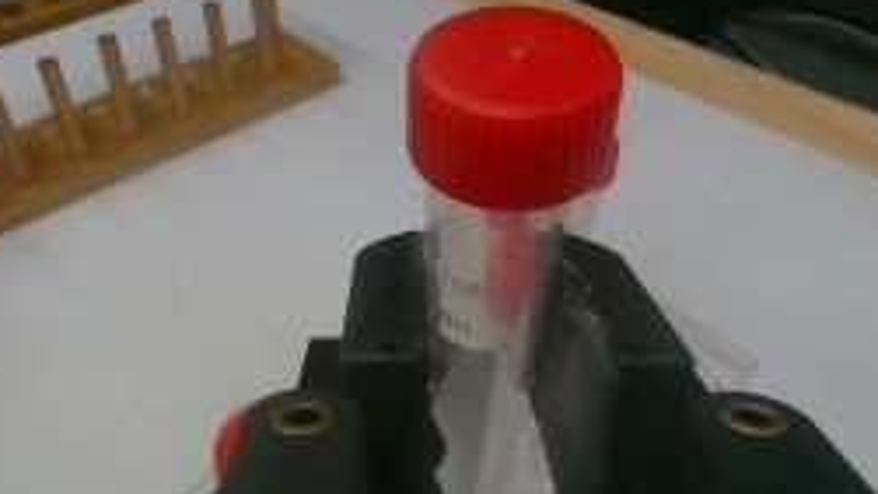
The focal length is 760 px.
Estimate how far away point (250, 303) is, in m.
0.34
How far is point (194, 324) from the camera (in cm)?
33.4
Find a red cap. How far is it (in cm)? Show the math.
Location: (515, 64)
Endpoints: (411, 108), (617, 108)
Apparent span = 617 - 411 = 206 px
True span ≈ 1.6 cm
Depth = focal length * true span / apparent span = 760 * 1.6 / 206 = 5.9 cm
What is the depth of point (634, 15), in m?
1.65
